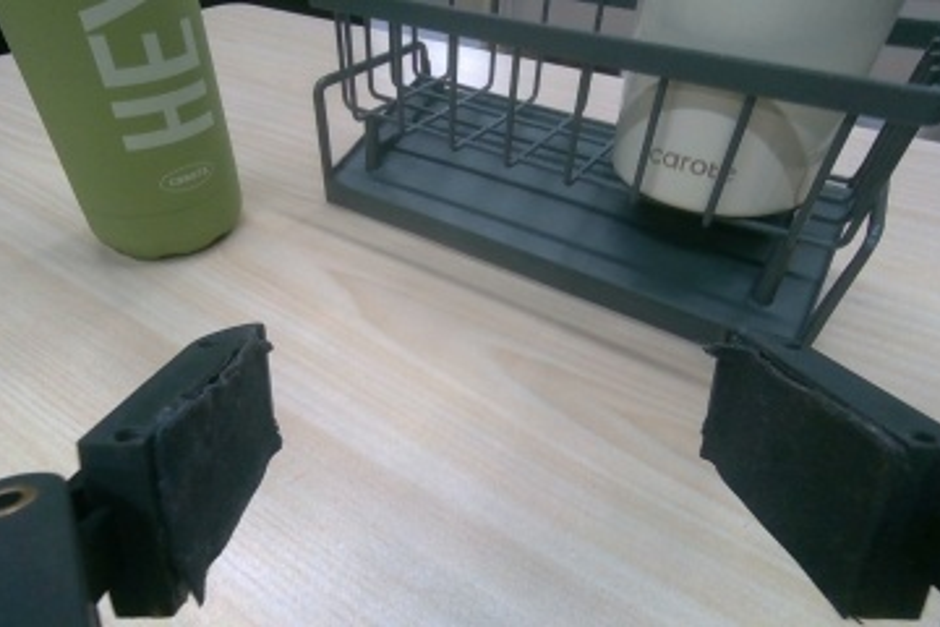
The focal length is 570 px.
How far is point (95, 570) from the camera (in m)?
0.060
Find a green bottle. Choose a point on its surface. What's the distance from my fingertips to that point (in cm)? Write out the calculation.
Where the fingertips would meet: at (482, 346), depth ~ 11.2 cm
Green bottle: at (113, 58), depth ~ 20.1 cm
Ahead = object depth - fingertip depth = 20.1 - 11.2 = 8.9 cm
Right of the fingertips ~ -12.4 cm
Down from the fingertips ~ -9.7 cm
Distance = sqrt(ahead**2 + right**2 + down**2) = sqrt(8.9**2 + (-12.4)**2 + (-9.7)**2) = 18.1 cm
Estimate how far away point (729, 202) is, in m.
0.200
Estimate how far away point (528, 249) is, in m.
0.249
